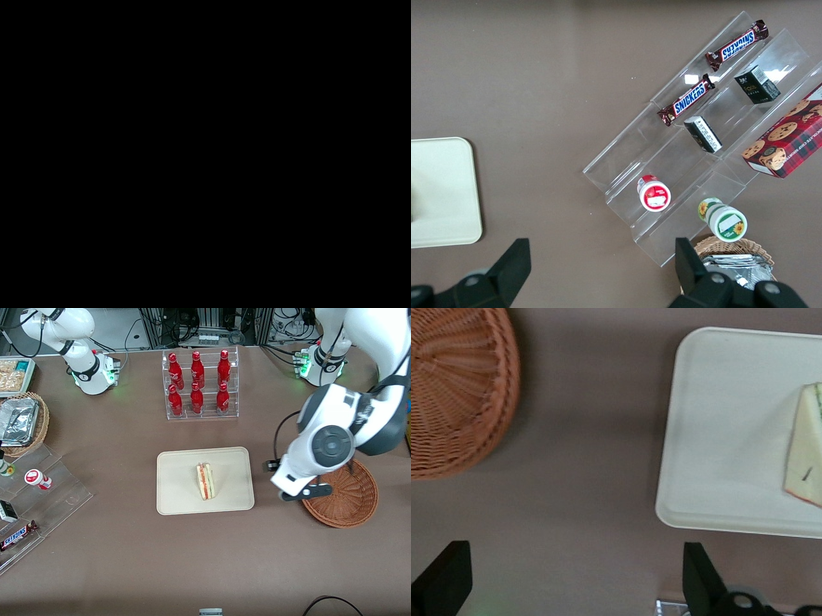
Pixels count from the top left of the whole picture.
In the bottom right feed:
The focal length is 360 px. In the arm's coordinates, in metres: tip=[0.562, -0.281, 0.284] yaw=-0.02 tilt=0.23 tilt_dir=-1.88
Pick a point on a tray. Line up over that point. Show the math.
Tray: at (725, 435)
Spot straight below the gripper: (610, 383)
Offset right in the image ≈ 0.139 m
Offset up in the image ≈ -0.064 m
Image right, in the arm's axes = (cos(yaw), sin(yaw)) = (cos(-0.02), sin(-0.02)) = (1.000, -0.020)
Image up, in the arm's axes = (-sin(yaw), cos(yaw)) = (0.020, 1.000)
Move = offset right · image right + offset up · image up = 0.139 · (1.000, -0.020) + (-0.064) · (0.020, 1.000) = (0.138, -0.067) m
Target = tip + move = (0.562, -0.281) + (0.138, -0.067) = (0.700, -0.348) m
Distance to move = √(0.138² + (-0.067)²) = 0.153 m
Already lined up (within 0.02 m)? 0.153 ≥ 0.02, so no
